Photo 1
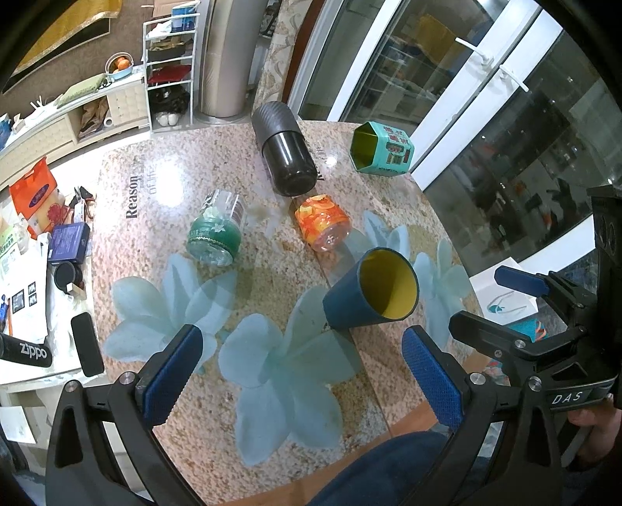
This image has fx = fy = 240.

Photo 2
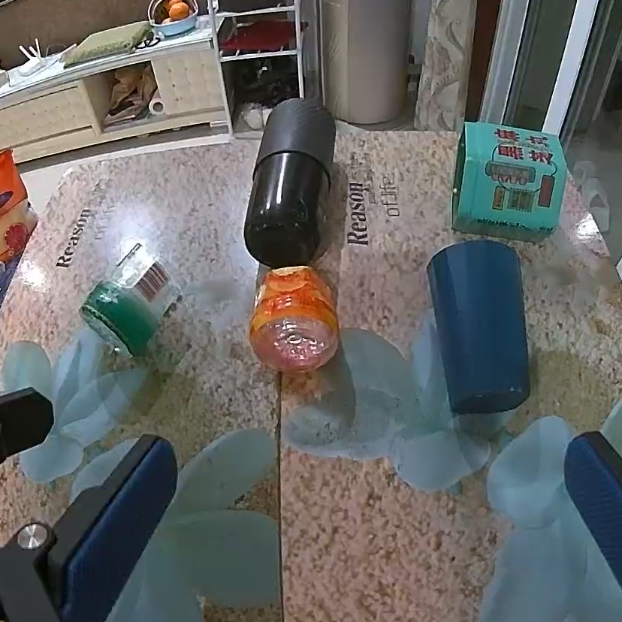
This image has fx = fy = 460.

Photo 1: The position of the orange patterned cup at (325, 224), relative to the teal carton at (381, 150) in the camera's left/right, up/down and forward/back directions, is 4.3 in to the left, 5.9 in down and 3.3 in back.
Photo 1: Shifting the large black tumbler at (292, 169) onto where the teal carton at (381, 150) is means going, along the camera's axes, 6.0 in to the right, 2.7 in up and 2.4 in forward.
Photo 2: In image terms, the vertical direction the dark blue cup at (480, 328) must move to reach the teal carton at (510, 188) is up.
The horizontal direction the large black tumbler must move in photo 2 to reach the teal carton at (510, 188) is right.
